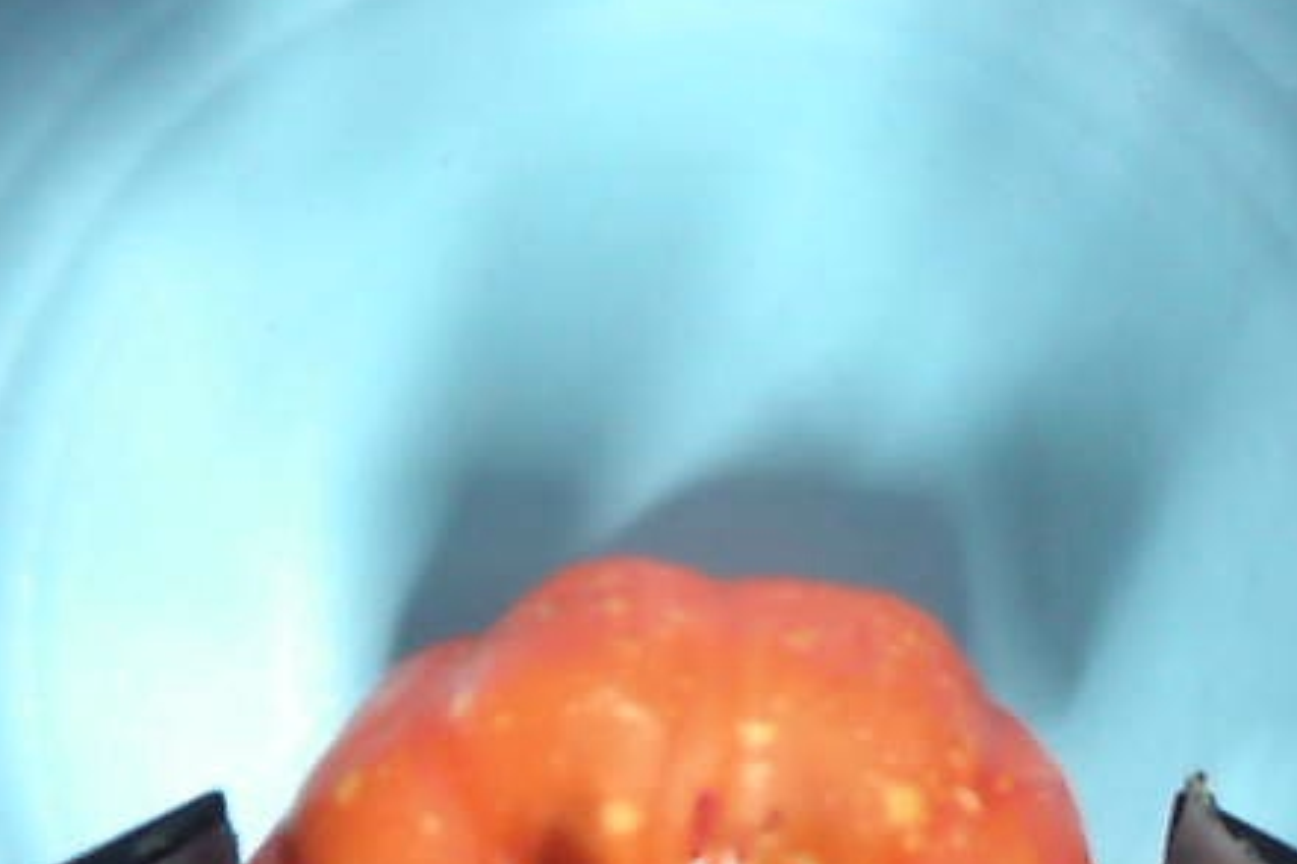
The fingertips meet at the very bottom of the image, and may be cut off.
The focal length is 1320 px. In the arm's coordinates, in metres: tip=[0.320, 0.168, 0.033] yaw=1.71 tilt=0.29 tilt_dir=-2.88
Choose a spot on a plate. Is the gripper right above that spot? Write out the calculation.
Plate: at (1106, 263)
Going straight down, the gripper lands at: (706, 827)
Gap right in the image ≈ 0.042 m
Gap up in the image ≈ 0.060 m
Image right, in the arm's axes = (cos(yaw), sin(yaw)) = (cos(1.71), sin(1.71)) = (-0.139, 0.990)
Image up, in the arm's axes = (-sin(yaw), cos(yaw)) = (-0.990, -0.139)
Move = gap right × image right + gap up × image up = 0.042 × (-0.139, 0.990) + 0.060 × (-0.990, -0.139) = (-0.065, 0.033) m
Goal = tip + move = (0.320, 0.168) + (-0.065, 0.033) = (0.255, 0.201) m
Length of the move = √((-0.065)² + 0.033²) = 0.073 m
Lined up (within 0.02 m)? 0.073 ≥ 0.02, so no
